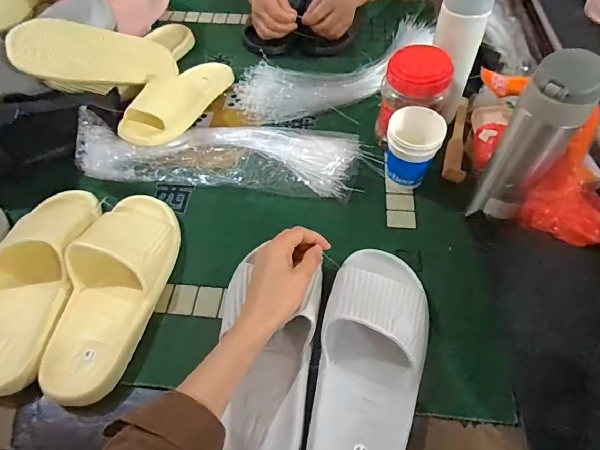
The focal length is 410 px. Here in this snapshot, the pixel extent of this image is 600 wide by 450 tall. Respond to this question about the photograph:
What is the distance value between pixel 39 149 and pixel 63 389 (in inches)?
16.34

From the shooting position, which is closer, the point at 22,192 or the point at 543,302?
the point at 543,302

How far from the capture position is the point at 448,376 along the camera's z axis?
0.46 m

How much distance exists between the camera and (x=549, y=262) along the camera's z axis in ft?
1.57

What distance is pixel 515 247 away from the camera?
51.1cm

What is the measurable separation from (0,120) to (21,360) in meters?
0.34

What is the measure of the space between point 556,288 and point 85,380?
0.52m

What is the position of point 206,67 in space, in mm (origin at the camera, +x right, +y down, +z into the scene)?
(-175, -296, 778)

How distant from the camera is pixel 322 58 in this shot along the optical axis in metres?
0.87

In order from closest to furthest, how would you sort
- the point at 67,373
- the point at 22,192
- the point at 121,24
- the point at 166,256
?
the point at 67,373 → the point at 166,256 → the point at 22,192 → the point at 121,24

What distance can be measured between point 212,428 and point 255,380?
7.6 centimetres

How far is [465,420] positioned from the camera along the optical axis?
0.42m

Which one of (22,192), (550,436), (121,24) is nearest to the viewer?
(550,436)

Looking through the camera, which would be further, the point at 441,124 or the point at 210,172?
the point at 210,172

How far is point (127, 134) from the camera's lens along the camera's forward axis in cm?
67.4

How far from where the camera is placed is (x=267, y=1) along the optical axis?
77.3cm

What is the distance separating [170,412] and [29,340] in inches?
8.45

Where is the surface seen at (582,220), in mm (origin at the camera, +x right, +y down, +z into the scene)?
(305, -5, 448)

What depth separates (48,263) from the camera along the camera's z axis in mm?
519

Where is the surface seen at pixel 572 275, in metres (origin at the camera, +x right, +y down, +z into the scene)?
(0.300, 0.055, 0.456)

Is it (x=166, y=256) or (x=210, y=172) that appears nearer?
(x=166, y=256)

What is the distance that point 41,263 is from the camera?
1.689 ft

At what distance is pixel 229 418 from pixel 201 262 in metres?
0.20
